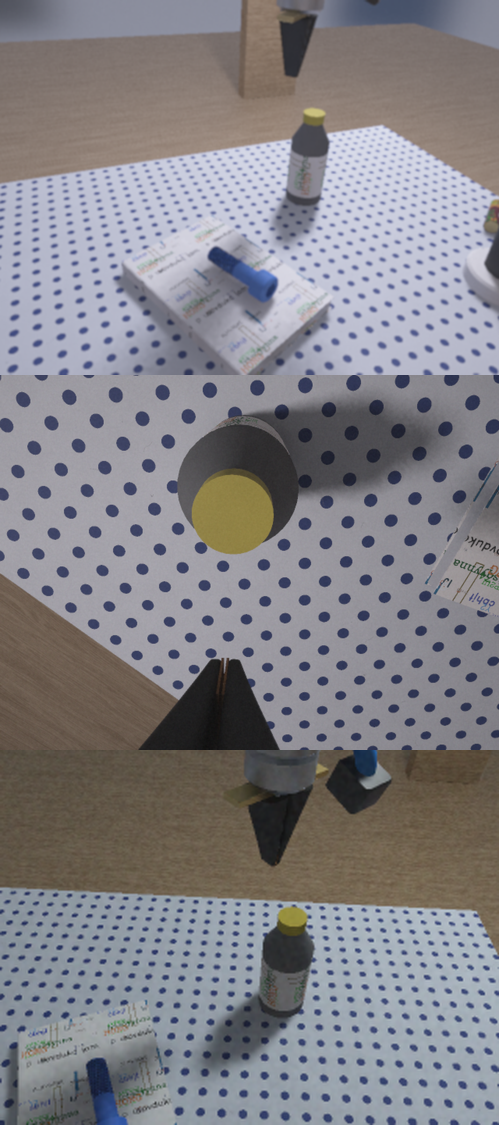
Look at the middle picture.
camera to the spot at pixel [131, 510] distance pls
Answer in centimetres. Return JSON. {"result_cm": 29.9}
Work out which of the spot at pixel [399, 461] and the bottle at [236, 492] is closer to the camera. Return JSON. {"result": "bottle at [236, 492]"}
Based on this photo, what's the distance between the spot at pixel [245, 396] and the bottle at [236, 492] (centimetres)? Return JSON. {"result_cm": 14.3}
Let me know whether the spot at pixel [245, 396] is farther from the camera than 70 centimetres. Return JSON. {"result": false}
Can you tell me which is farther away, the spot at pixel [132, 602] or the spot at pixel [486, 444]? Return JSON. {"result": "spot at pixel [132, 602]"}
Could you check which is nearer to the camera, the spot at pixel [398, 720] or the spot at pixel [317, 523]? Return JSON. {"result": "spot at pixel [317, 523]"}
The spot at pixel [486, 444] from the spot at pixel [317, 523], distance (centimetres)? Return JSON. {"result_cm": 12.0}
